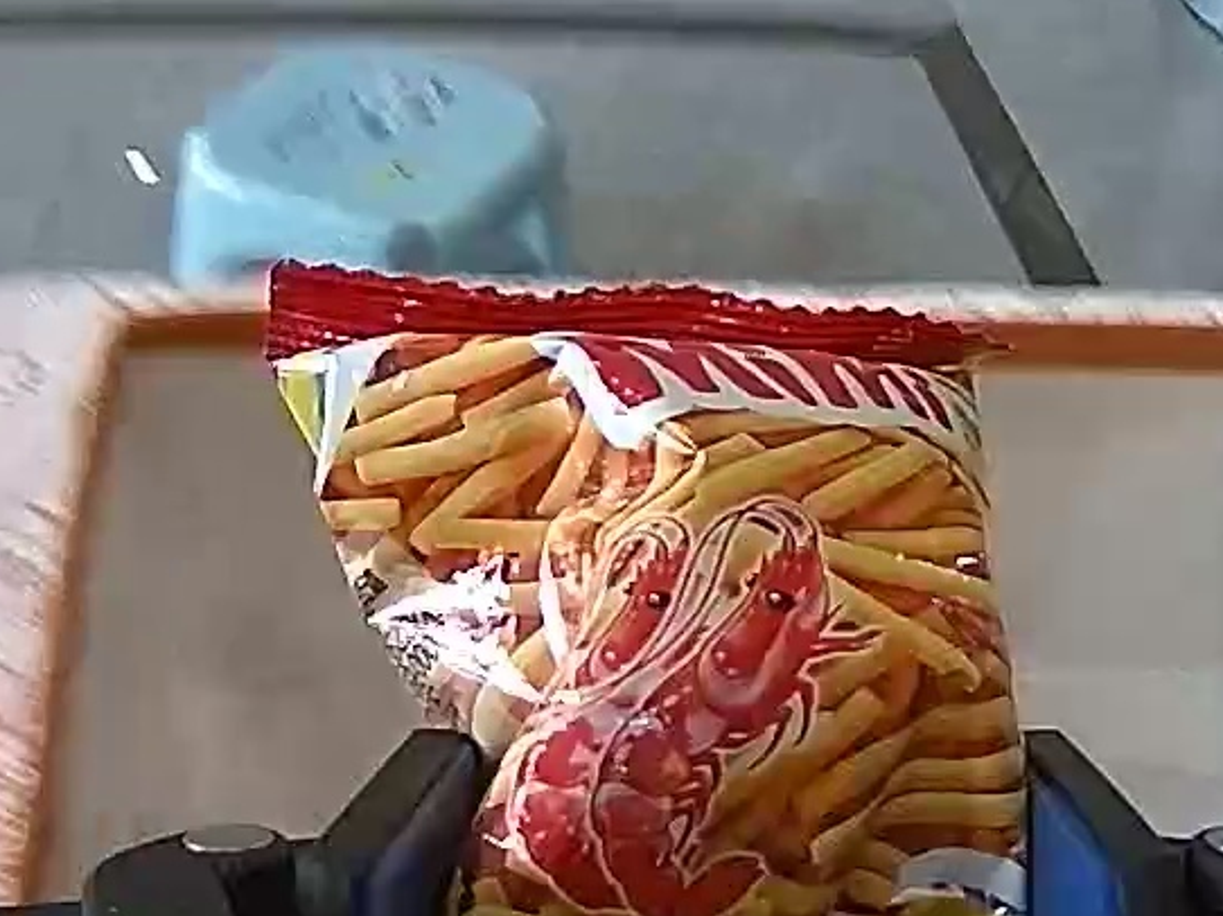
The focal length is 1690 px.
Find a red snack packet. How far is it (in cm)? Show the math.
Position in the image: (653, 538)
Edges: (435, 716), (1003, 646)
Apparent span = √((1003 - 435)² + (716 - 646)²) = 572 px
Real span ≈ 4.7 cm
Depth = focal length × real span / apparent span = 1690 × 4.7 / 572 = 13.9 cm
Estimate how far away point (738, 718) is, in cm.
12.8
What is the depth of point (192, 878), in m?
0.10
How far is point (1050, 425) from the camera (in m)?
0.37
